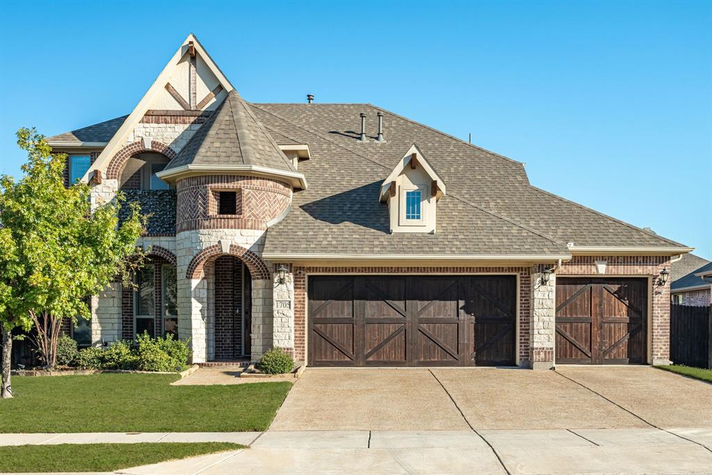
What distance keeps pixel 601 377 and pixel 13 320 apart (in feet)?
44.6

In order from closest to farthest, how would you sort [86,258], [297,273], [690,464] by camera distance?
1. [690,464]
2. [86,258]
3. [297,273]

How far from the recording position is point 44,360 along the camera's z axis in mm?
17469

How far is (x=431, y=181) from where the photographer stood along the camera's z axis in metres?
17.3

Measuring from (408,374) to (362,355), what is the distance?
5.46ft

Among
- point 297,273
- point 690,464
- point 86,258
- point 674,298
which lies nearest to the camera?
point 690,464

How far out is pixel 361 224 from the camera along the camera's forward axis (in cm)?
1750

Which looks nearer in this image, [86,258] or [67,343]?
[86,258]

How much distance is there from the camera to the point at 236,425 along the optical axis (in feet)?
35.2

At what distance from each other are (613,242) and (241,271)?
34.1 feet

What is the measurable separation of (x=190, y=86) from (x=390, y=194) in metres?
7.18

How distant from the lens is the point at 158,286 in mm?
18469

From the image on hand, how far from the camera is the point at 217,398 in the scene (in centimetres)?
1316

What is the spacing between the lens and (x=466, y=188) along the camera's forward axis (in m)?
20.3

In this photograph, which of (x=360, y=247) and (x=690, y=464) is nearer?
(x=690, y=464)

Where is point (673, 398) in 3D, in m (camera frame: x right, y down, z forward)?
(6.51, 3.31, 13.19)

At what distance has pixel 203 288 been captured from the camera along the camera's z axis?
1725 centimetres

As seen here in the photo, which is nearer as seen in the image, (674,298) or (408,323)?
(408,323)

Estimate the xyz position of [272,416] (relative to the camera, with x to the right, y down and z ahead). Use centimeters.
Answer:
(-149, 321, 1149)

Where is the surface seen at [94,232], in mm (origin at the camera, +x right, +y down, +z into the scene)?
(-6167, -115, 15148)

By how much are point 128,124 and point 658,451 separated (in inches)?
627

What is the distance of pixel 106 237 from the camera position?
15148mm

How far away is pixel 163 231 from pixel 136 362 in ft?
12.1
